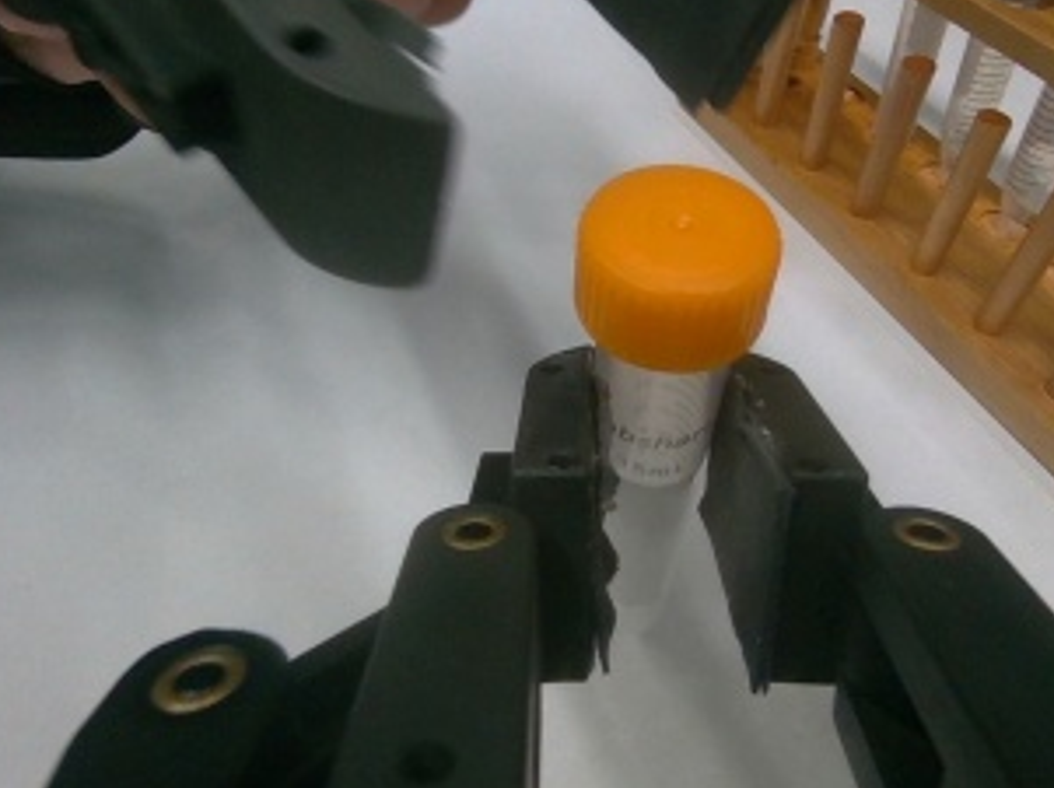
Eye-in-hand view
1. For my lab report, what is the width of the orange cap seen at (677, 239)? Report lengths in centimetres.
1.6 centimetres
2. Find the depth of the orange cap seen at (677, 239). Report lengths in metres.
0.062 metres
